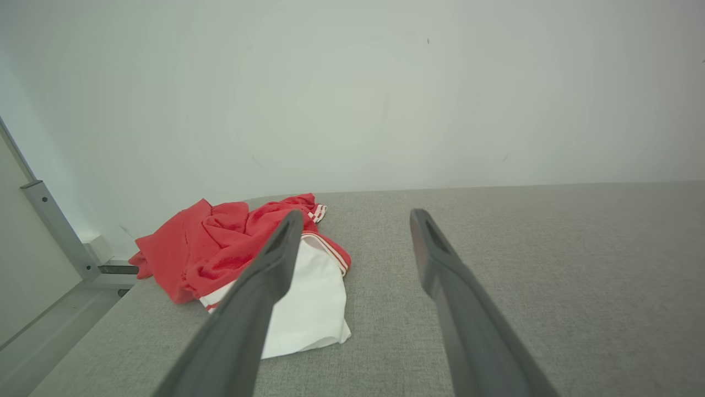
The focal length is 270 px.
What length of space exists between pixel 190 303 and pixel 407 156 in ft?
1.67

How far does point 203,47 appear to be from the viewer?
0.56 meters

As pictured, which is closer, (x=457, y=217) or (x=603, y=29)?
(x=457, y=217)

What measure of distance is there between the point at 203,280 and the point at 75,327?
2.879 ft

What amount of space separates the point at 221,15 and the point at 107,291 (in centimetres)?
82.5

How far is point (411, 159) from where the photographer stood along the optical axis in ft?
2.06

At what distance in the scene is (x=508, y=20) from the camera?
0.50 meters

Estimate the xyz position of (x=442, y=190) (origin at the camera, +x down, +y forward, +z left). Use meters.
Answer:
(-0.035, 0.472, -0.155)

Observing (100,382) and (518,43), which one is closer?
(100,382)

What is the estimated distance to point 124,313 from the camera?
293mm

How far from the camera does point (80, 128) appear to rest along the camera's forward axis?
0.66m

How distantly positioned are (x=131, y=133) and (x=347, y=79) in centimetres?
55.7

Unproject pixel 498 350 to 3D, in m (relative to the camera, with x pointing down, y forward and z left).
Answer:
(0.032, 0.060, -0.033)

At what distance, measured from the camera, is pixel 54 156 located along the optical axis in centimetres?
69.7

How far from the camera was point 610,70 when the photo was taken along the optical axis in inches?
20.34

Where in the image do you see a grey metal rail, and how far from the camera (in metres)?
(54,232), 0.685 metres

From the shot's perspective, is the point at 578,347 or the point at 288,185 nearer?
the point at 578,347

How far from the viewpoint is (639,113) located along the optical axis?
21.48 inches
